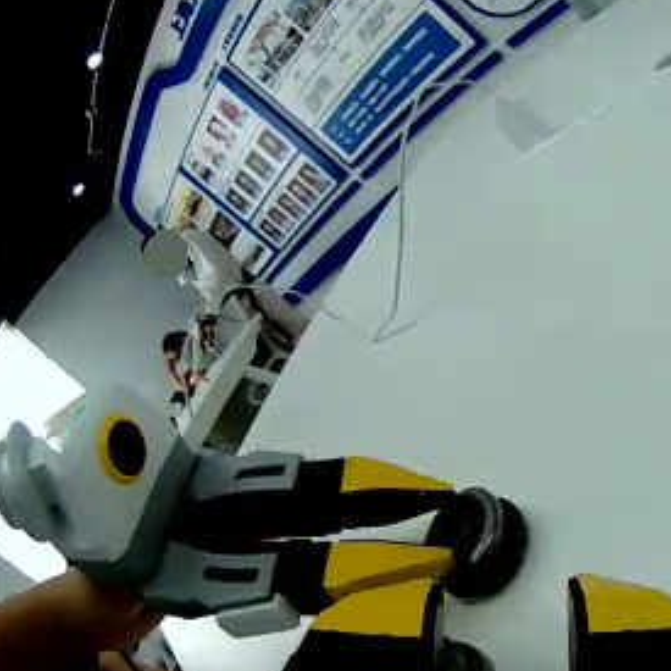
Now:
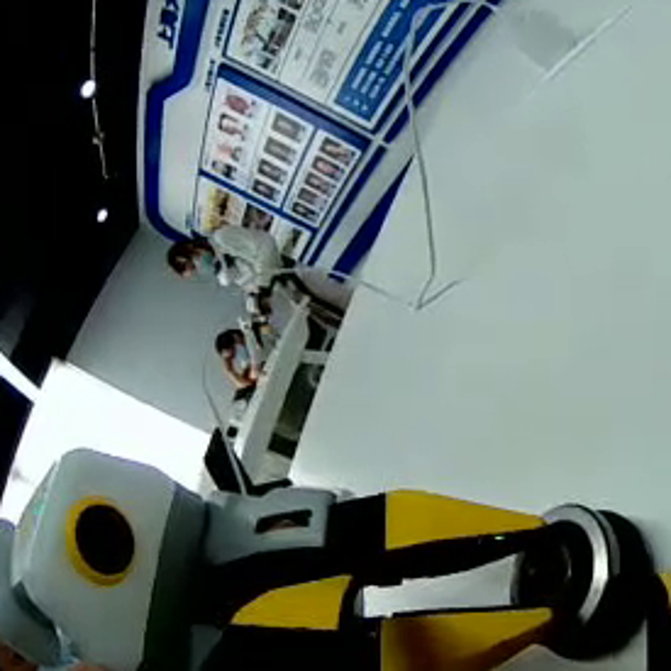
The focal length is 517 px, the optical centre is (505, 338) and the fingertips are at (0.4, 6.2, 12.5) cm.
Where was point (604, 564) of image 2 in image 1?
[491, 530]
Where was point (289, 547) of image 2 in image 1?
[263, 489]
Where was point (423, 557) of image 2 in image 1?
[367, 503]
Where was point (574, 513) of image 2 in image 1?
[477, 493]
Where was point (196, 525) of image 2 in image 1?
[187, 468]
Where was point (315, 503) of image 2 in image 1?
[288, 461]
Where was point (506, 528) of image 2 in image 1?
[428, 487]
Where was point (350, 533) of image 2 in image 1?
[317, 492]
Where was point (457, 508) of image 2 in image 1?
[397, 472]
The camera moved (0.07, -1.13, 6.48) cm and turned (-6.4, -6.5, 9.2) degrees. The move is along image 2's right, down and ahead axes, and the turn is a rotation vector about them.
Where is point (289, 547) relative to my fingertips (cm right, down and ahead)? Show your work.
Same point in image 1: (263, 489)
Lens distortion: large, but it has little effect on this depth
Corrected for the turn = (263, 489) rotated by (6.4, 6.5, -9.2) degrees = (357, 453)
Shift in y = 453 - 547 = -94 px
Pixels from centre = 453 - 338 = 115 px
Depth = (focal length * move down - pixels from centre * move ahead) / shift = (517 * (-1.13) - 115 * 6.48) / (-94) = (-584.21 - 745.2) / (-94) = -1329.41 / (-94) = 14.1 cm
Right of the camera ≈ -6.7 cm
Down from the camera ≈ 6.5 cm
From the fingertips = (right, down, depth) - fingertips = (-6.7, 6.5, 14.1) - (0.4, 6.2, 12.5) = (-7.1, 0.3, 1.6) cm
Between the fingers? no
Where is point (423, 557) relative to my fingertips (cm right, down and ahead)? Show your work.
Same point in image 1: (367, 503)
Lens distortion: large, but it has little effect on this depth
Corrected for the turn = (367, 503) rotated by (6.4, 6.5, -9.2) degrees = (453, 453)
Shift in y = 453 - 557 = -104 px
Pixels from centre = 453 - 338 = 115 px
Depth = (focal length * move down - pixels from centre * move ahead) / shift = (517 * (-1.13) - 115 * 6.48) / (-104) = (-584.21 - 745.2) / (-104) = -1329.41 / (-104) = 12.8 cm
Right of the camera ≈ -2.2 cm
Down from the camera ≈ 5.9 cm
From the fingertips = (right, down, depth) - fingertips = (-2.2, 5.9, 12.8) - (0.4, 6.2, 12.5) = (-2.6, -0.3, 0.3) cm
Between the fingers? maybe
